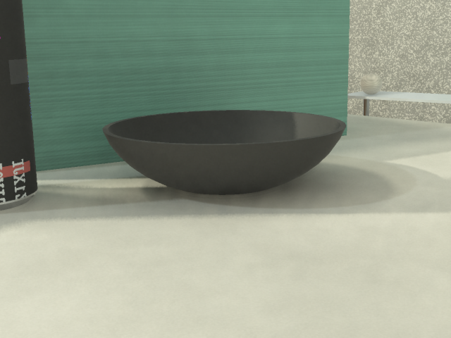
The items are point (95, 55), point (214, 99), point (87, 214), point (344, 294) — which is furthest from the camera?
point (214, 99)

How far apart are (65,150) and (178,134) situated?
0.239ft

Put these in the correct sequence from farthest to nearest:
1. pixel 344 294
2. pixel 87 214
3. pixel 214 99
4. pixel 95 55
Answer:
pixel 214 99 > pixel 95 55 > pixel 87 214 > pixel 344 294

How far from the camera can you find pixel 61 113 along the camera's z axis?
1.288 feet

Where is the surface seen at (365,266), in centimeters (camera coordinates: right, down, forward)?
(5.0, 3.5, 22.3)

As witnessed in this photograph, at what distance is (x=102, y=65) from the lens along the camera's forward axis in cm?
40.0

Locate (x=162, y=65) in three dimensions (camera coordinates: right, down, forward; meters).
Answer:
(-0.042, -0.069, 0.420)

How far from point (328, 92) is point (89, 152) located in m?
0.196

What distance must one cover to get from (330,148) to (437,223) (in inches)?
2.85

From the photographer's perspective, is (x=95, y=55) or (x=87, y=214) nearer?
(x=87, y=214)

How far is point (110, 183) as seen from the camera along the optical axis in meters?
0.356

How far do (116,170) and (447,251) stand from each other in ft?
0.713

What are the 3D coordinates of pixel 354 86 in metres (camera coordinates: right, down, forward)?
(0.612, -0.392, 2.954)

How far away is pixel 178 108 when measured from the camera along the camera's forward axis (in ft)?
1.414

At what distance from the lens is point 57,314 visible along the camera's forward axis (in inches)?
7.44

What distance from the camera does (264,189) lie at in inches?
12.94

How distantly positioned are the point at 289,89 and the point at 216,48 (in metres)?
0.069

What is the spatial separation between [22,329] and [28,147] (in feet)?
0.485

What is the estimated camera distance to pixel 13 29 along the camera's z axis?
294 mm

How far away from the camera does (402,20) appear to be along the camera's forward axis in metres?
2.749

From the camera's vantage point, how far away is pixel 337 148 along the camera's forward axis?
17.70 inches

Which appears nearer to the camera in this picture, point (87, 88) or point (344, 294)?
point (344, 294)
